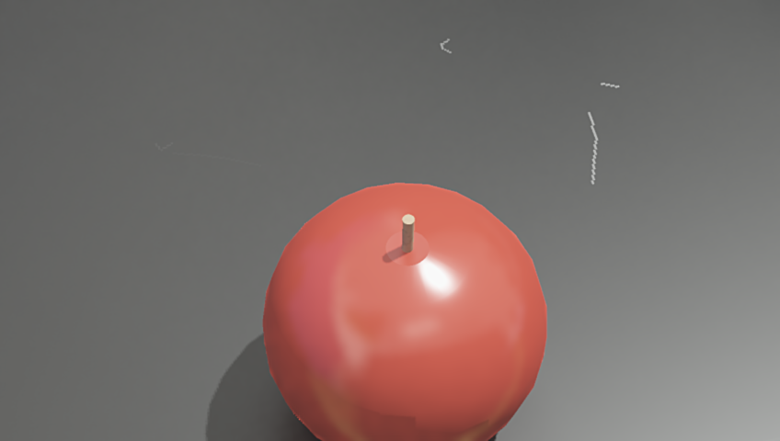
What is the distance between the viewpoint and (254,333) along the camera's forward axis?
397mm

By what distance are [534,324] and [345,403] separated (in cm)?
4.5

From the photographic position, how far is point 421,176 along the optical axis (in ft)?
1.400

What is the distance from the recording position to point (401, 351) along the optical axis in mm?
333

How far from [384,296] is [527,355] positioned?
0.116 feet

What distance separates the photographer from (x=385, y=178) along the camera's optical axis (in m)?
0.426

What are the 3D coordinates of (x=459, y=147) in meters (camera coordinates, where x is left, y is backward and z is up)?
(-0.019, -0.433, 0.020)

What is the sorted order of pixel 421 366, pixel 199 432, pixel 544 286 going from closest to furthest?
1. pixel 421 366
2. pixel 199 432
3. pixel 544 286

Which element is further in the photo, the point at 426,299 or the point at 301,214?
the point at 301,214

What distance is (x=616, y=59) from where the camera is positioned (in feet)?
1.486

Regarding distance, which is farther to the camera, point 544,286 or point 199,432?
point 544,286

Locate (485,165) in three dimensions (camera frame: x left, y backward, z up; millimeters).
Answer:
(-25, -429, 15)

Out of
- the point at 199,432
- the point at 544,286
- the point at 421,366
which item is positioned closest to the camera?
the point at 421,366

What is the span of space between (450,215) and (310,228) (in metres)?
0.031

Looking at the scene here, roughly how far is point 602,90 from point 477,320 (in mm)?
130

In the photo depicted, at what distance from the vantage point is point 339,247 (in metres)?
0.343

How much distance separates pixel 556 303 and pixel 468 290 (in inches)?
2.78

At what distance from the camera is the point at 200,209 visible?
42.0 centimetres

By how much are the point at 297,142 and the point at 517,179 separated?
6.0 cm

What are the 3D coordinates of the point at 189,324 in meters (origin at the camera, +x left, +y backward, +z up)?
(0.050, -0.398, -0.026)

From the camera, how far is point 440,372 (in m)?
0.334

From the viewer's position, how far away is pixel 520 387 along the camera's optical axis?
0.348 meters
